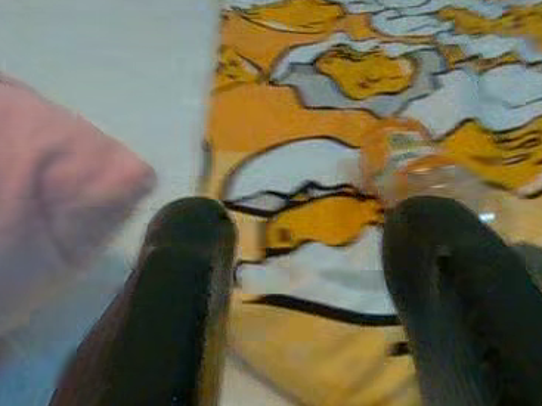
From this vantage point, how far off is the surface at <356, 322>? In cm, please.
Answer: 27.3 cm.
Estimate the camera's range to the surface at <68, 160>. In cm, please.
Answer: 23.8 cm.
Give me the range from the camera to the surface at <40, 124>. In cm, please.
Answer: 24.5 cm.
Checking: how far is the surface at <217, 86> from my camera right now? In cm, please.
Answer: 57.5 cm.
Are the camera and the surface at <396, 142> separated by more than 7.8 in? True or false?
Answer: True.
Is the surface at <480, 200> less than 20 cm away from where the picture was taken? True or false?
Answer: False.
